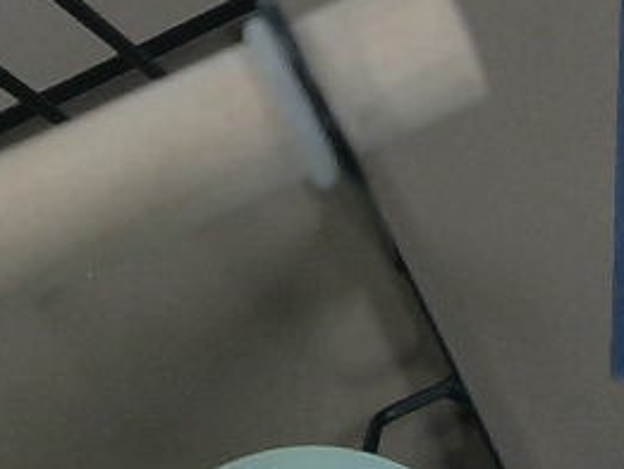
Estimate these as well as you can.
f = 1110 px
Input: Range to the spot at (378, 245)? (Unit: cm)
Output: 27.5cm
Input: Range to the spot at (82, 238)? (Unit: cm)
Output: 9.9cm
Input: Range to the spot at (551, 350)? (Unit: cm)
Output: 27.1cm
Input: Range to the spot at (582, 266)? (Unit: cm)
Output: 27.2cm
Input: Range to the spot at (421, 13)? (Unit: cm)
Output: 9.8cm
